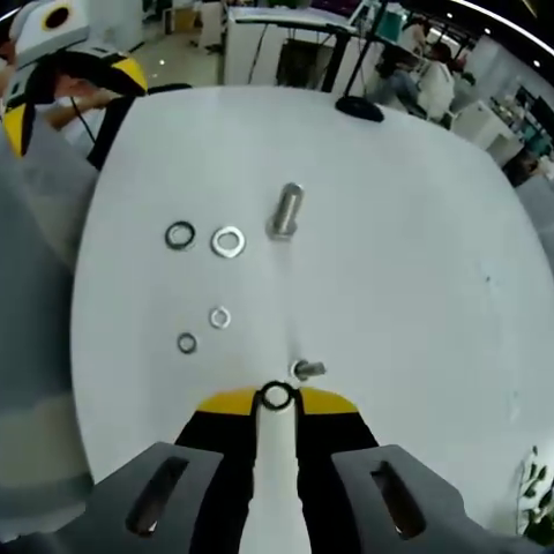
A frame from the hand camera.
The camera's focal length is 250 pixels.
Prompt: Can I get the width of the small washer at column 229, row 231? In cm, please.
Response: I'd estimate 3.4 cm.

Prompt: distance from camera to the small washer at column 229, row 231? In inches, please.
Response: Close to 9.8 in.

